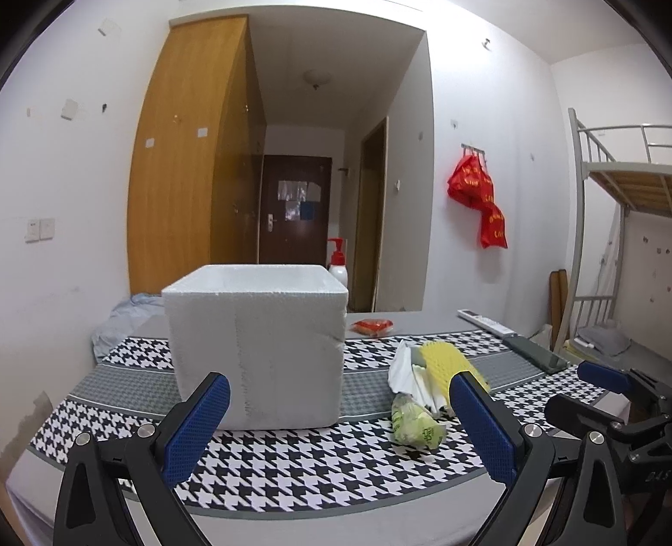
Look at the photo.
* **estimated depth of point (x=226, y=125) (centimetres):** 140.0
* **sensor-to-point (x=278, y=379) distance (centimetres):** 24.3
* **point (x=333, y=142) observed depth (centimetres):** 380.9
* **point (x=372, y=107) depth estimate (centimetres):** 251.2
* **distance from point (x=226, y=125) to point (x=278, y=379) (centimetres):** 169.0
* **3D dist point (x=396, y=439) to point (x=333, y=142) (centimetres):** 421.1
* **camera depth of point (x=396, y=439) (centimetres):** 23.3
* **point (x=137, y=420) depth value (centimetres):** 21.9
